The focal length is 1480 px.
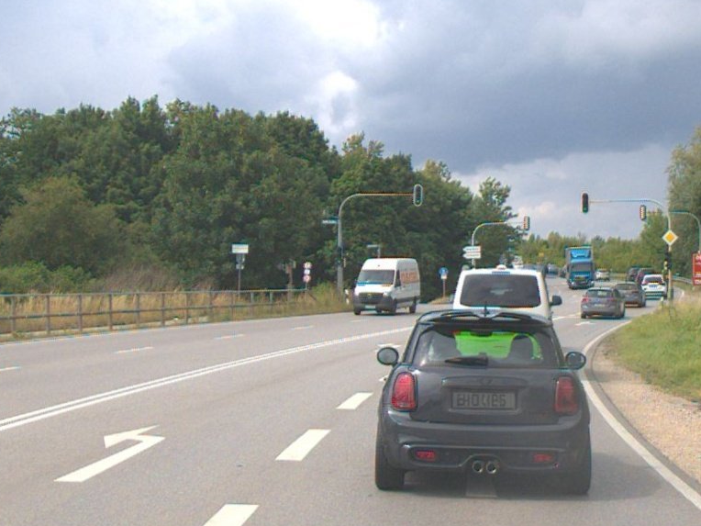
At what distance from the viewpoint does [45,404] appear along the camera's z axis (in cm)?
1990

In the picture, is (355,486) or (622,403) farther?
(622,403)

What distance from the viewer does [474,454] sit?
11.1 metres

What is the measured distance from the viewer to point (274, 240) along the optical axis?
262 ft

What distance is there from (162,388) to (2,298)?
2850 centimetres

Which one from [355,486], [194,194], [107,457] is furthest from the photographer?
[194,194]

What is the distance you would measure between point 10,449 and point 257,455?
2.40 m

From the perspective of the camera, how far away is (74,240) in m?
72.2

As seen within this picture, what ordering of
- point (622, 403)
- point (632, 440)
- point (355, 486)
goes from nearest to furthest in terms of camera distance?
point (355, 486) < point (632, 440) < point (622, 403)

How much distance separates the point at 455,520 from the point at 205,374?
17033 millimetres

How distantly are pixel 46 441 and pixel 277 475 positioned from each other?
11.9 ft

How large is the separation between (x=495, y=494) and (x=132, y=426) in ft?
21.0

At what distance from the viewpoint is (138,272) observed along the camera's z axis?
71573mm

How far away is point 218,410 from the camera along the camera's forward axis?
18878mm

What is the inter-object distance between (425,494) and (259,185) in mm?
67213

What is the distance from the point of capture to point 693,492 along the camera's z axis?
11.8 m

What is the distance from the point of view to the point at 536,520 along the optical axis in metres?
10.5

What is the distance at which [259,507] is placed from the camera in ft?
35.5

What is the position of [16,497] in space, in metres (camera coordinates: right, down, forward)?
(-2.48, 1.66, 11.11)

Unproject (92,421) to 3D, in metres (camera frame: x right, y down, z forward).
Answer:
(-3.03, 1.78, 17.52)

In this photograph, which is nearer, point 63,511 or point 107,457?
point 63,511

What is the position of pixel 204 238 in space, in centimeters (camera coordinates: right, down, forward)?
(-764, -121, 7792)
